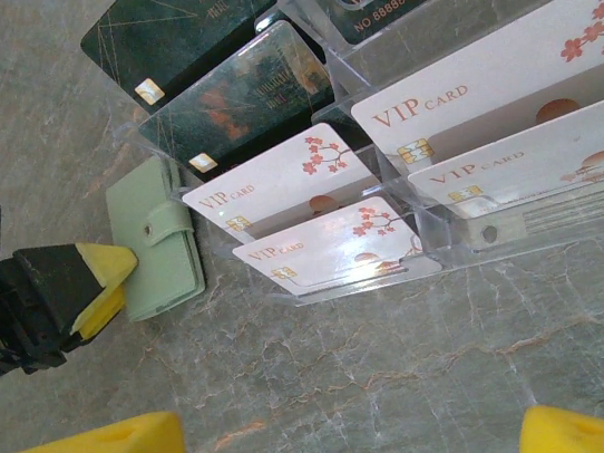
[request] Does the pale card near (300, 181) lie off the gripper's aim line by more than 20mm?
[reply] yes
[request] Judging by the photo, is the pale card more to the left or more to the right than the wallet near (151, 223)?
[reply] right
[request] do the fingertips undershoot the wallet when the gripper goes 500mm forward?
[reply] no
